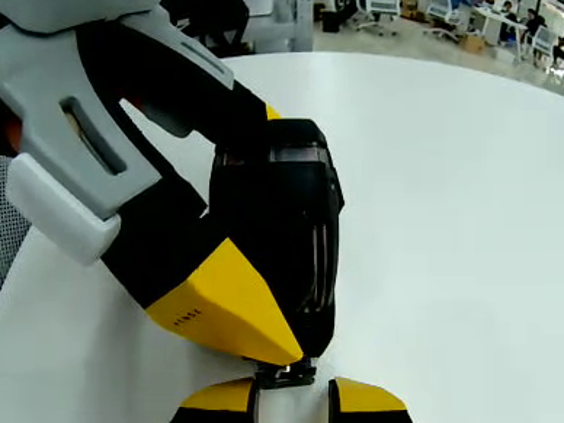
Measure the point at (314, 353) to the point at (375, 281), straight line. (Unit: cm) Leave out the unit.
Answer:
6.2
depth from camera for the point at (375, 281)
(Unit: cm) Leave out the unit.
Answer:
16.3
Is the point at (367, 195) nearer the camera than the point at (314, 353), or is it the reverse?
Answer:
point at (314, 353)
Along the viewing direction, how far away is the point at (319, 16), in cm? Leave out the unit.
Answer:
354.0
